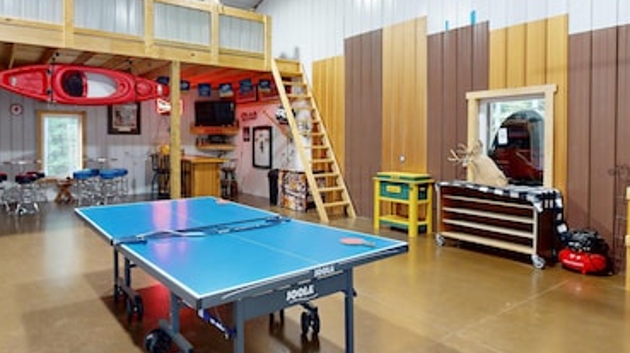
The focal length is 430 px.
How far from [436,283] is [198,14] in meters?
5.10

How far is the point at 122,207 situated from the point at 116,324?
102 cm

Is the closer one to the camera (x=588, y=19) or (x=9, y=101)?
(x=588, y=19)

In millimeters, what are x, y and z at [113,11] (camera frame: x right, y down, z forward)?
(-2841, -2326, 5533)

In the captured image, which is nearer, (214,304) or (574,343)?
(214,304)

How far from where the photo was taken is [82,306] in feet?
10.9

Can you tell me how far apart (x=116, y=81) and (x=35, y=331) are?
4.45 meters

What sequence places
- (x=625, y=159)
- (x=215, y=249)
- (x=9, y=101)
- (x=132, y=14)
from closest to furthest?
(x=215, y=249) < (x=625, y=159) < (x=132, y=14) < (x=9, y=101)

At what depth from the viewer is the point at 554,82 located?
516 cm

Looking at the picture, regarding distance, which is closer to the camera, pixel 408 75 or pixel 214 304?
pixel 214 304

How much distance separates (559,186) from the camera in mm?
5237

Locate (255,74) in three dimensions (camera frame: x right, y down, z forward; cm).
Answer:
(-121, -201, 817)

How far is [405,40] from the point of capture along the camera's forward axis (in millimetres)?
6416

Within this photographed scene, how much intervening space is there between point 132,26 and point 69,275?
358 centimetres

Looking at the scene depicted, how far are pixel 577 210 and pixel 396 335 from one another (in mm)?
3076

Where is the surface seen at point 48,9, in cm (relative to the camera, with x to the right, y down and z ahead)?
(-348, -218, 501)

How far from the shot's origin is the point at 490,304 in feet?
12.5

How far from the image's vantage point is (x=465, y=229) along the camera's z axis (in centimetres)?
594

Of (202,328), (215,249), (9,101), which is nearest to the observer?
(215,249)

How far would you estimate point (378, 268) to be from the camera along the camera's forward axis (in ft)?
15.3

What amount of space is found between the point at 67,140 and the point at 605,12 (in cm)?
918

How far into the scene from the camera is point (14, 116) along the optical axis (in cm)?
789

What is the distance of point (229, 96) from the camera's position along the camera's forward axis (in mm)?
9691
